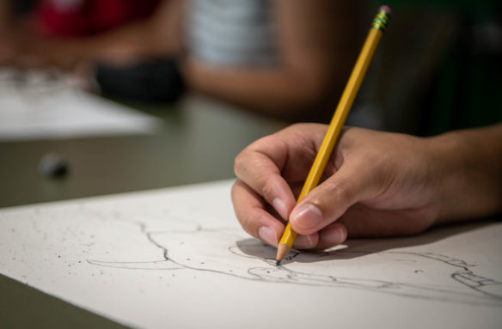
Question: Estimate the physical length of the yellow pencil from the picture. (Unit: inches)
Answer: 6.3

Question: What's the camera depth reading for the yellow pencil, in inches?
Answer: 17.3

